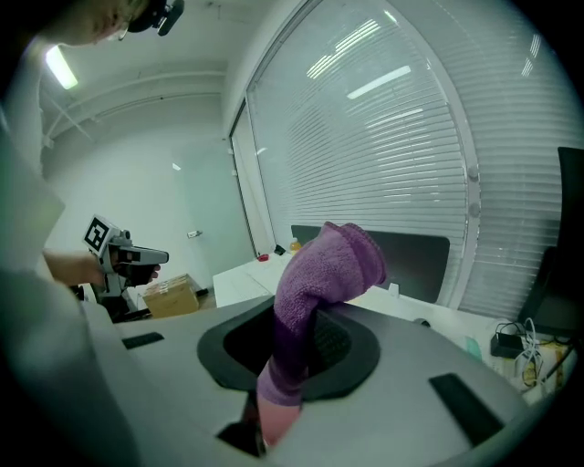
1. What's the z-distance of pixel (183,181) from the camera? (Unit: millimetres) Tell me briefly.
From where the picture was taken, pixel (183,181) is about 1606 mm away.
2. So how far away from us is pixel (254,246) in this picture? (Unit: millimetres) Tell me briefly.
Relative to the camera, pixel (254,246) sits at a depth of 2136 mm.
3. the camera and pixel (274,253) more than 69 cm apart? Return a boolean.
true
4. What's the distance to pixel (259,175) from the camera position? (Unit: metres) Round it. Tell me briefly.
Pixel (259,175) is at a depth of 1.17 m.
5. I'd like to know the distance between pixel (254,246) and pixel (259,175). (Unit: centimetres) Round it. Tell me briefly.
As the crow flies, pixel (254,246) to pixel (259,175) is 126 cm.
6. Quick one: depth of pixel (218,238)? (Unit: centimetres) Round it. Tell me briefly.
Pixel (218,238) appears at a camera distance of 190 cm.
